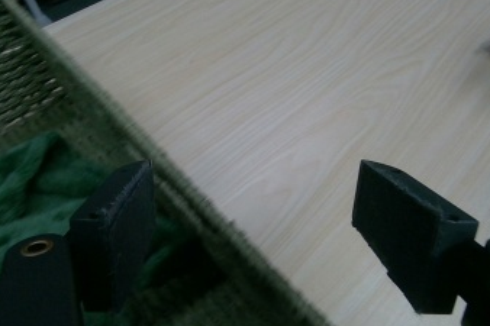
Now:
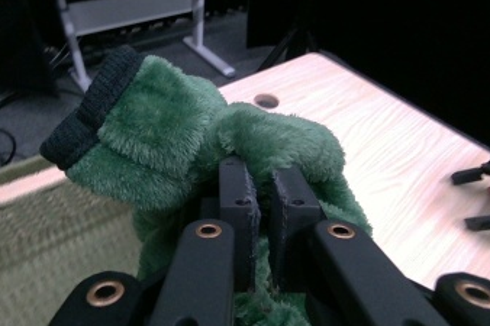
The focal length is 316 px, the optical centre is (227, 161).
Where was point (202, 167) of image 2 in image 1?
moved
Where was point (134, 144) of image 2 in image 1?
moved
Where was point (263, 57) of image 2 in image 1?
out of view
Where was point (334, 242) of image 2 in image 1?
on the gripper
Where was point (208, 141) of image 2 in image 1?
moved
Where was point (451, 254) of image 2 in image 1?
out of view
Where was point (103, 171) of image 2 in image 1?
moved
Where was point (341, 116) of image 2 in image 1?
out of view
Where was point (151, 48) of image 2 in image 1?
out of view
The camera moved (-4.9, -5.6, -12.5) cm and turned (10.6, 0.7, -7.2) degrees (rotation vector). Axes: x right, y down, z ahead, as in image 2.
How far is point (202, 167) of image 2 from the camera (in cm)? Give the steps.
Same point in image 1: it moved, so can't triangulate
Estimated depth ≈ 12.8 cm
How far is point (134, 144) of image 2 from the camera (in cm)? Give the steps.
Same point in image 1: it moved, so can't triangulate
Estimated depth ≈ 12.0 cm
